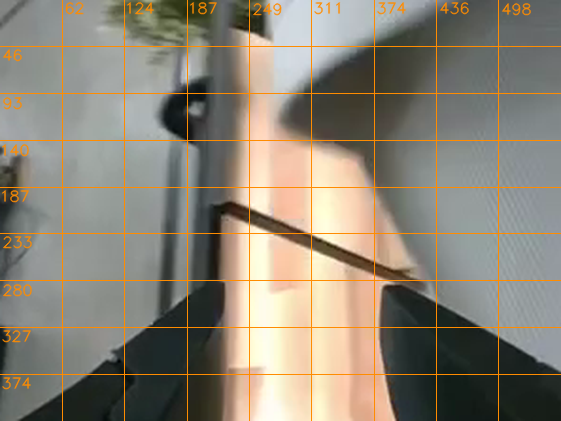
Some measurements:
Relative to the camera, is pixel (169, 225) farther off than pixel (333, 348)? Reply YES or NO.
YES
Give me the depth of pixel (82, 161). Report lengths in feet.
8.3
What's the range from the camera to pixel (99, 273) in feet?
7.2
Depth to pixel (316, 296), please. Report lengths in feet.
1.4
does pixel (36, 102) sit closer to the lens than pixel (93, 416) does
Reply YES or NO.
NO
